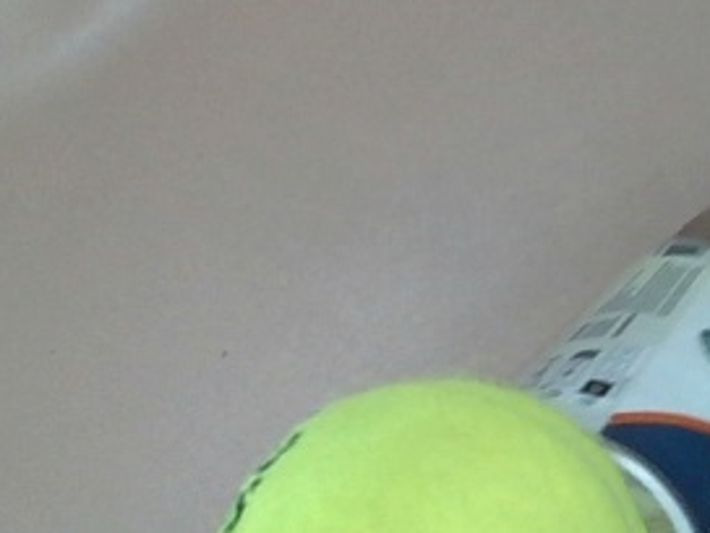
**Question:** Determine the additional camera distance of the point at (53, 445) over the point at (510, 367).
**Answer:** Looks like 15.4 centimetres.

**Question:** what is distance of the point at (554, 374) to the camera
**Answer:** It's roughly 26.0 centimetres from the lens.

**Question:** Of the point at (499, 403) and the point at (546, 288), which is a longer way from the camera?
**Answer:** The point at (546, 288) lies farther out.

